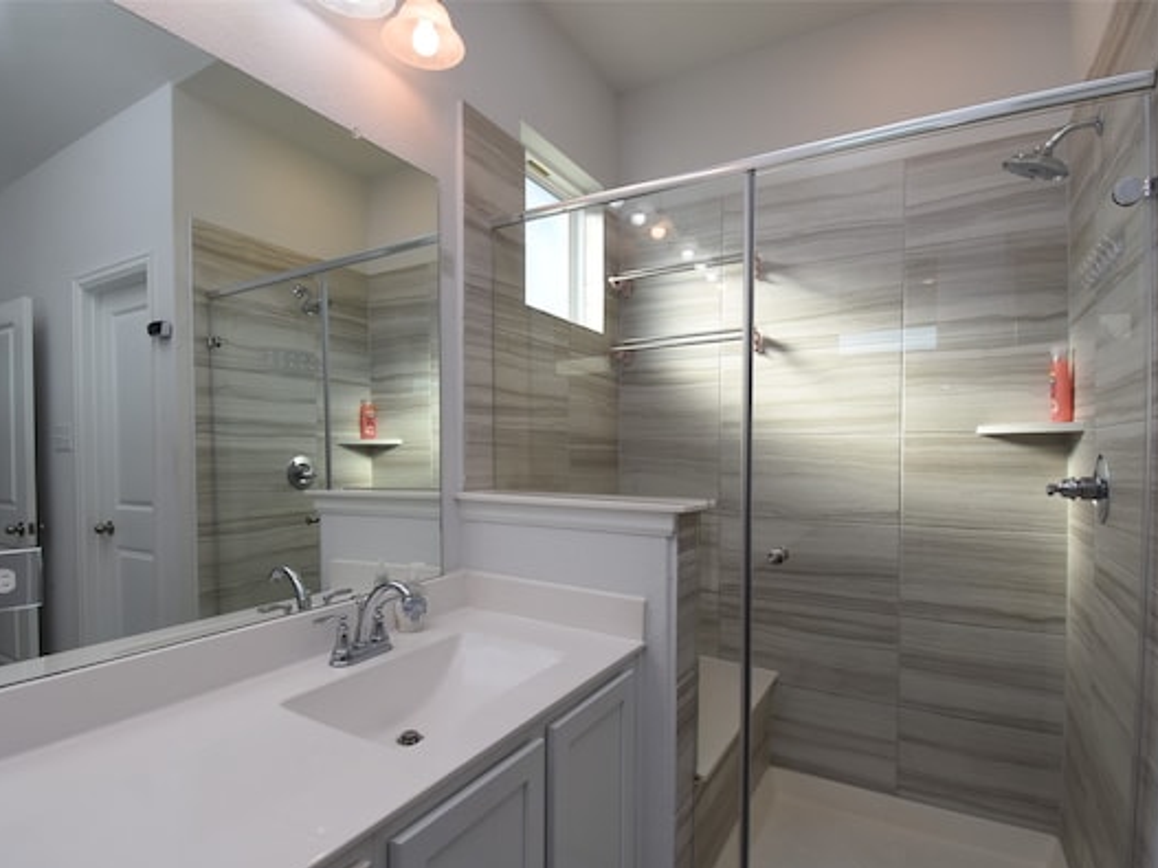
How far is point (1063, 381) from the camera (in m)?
1.786
